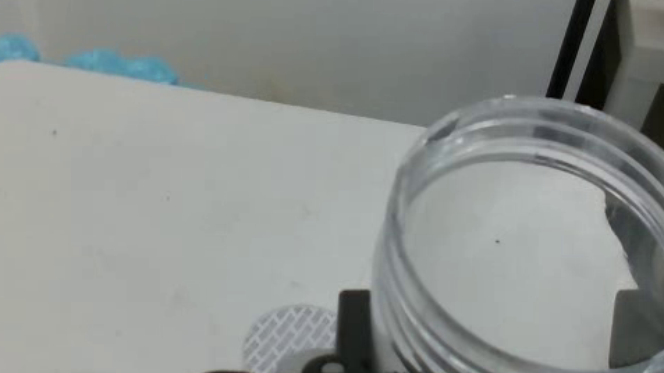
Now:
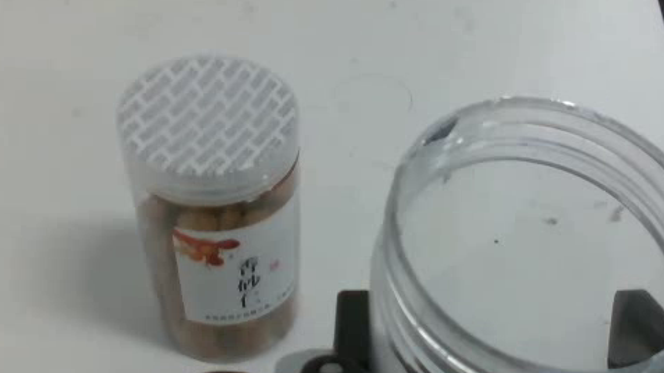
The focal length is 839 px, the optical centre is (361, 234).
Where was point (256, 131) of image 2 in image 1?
hidden
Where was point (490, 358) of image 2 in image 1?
moved
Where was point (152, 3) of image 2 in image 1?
[233, 203]
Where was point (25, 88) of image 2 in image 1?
[139, 274]
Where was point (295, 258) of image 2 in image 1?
out of view
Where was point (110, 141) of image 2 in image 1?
[203, 323]
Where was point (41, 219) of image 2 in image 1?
out of view
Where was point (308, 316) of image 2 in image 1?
out of view
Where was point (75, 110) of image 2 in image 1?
[176, 295]
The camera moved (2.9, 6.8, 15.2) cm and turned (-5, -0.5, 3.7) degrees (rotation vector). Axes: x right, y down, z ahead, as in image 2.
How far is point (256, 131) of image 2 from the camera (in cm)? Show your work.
In image 1: hidden, so can't triangulate
Estimated depth ≈ 29.4 cm
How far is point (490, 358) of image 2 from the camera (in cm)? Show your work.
In image 1: it moved, so can't triangulate
Estimated depth ≈ 14.4 cm
